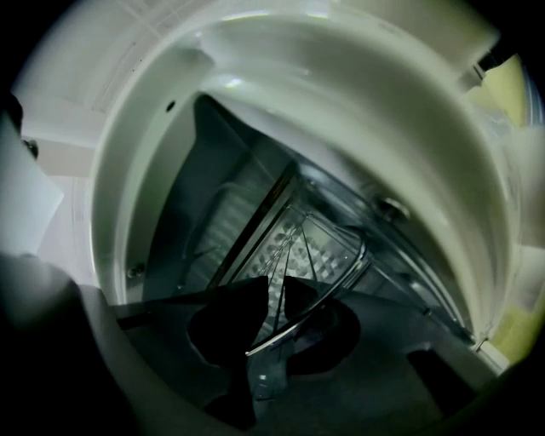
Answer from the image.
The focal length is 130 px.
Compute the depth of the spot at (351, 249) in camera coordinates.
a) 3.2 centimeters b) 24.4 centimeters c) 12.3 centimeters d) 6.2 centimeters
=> b) 24.4 centimeters
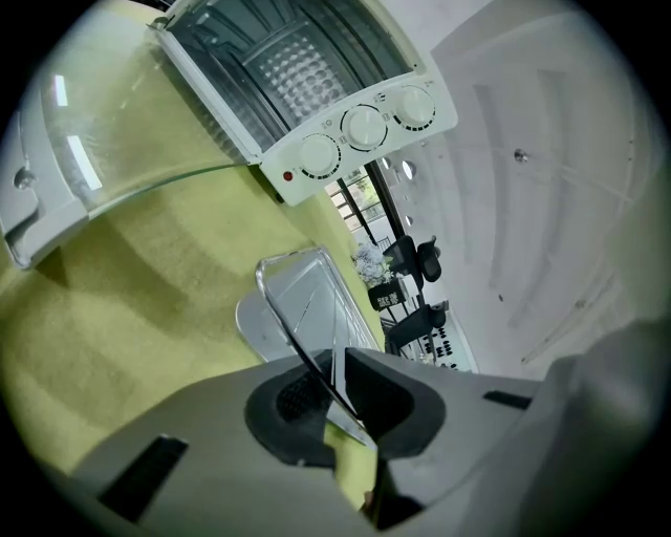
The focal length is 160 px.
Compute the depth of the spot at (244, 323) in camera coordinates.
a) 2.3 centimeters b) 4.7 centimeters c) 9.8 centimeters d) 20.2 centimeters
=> c) 9.8 centimeters
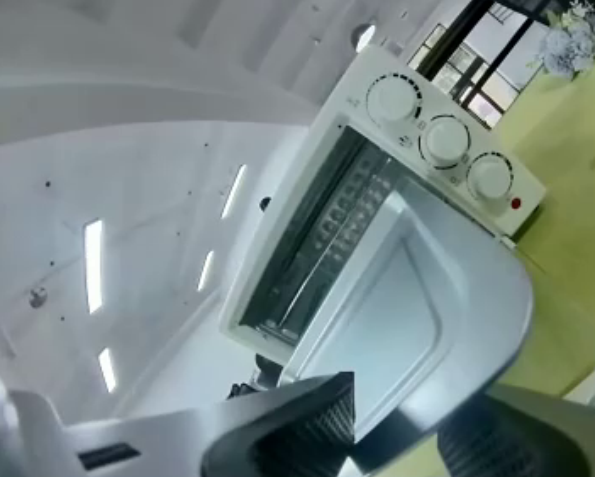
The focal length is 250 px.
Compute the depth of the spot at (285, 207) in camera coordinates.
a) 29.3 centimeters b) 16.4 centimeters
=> a) 29.3 centimeters
